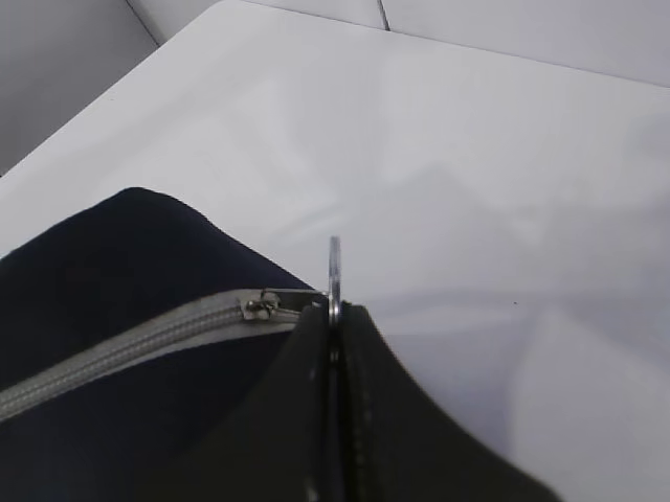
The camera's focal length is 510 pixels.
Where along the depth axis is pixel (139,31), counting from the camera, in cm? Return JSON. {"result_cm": 107.0}
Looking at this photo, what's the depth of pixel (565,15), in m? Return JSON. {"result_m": 0.380}
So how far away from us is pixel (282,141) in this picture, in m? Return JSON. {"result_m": 0.486}
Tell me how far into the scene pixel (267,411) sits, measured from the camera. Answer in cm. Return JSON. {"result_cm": 7.6}
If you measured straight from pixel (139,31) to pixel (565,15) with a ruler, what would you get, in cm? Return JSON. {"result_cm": 93.4}
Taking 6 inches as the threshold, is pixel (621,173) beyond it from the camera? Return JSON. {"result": true}
